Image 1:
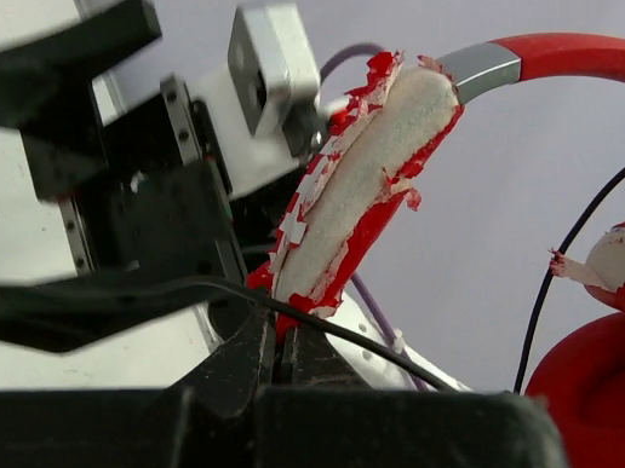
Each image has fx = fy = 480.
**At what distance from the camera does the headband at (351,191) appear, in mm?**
110

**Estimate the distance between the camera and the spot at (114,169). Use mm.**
237

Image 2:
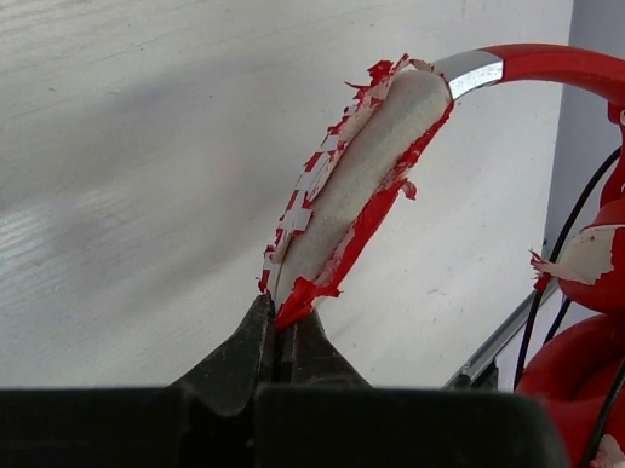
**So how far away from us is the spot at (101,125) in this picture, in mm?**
191

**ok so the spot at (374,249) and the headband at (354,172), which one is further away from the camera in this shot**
spot at (374,249)

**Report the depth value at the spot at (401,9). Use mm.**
294

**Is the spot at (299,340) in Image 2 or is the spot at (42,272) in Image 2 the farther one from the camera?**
spot at (42,272) in Image 2

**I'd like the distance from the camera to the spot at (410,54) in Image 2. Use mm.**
313

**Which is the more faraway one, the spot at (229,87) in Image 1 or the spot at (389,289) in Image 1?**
spot at (389,289) in Image 1

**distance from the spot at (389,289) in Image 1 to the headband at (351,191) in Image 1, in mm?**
558

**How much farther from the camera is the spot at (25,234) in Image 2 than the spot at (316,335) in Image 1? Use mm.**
75

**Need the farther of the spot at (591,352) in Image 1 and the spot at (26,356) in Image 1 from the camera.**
spot at (26,356) in Image 1

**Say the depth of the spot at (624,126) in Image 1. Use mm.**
524

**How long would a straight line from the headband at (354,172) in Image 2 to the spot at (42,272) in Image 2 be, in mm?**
146

